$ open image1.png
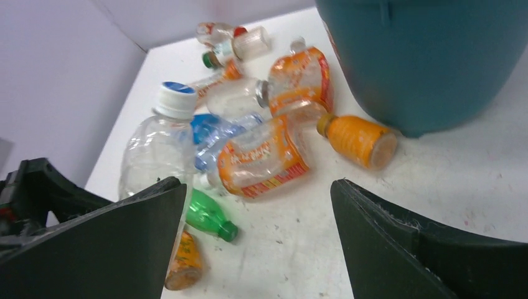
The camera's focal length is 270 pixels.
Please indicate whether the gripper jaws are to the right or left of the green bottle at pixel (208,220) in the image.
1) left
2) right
2
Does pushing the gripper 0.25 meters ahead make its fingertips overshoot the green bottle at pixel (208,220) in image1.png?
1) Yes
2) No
1
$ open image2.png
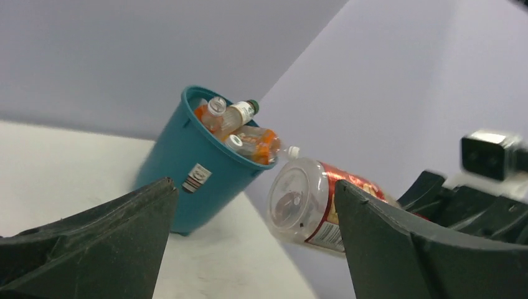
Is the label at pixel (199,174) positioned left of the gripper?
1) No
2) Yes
2
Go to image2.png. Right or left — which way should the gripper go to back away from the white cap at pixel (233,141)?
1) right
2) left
1
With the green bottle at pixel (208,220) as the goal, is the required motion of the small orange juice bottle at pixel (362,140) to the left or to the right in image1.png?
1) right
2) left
2
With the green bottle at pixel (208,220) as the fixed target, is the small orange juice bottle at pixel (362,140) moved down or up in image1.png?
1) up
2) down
2
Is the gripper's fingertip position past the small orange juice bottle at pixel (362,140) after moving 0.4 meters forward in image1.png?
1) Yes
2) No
1
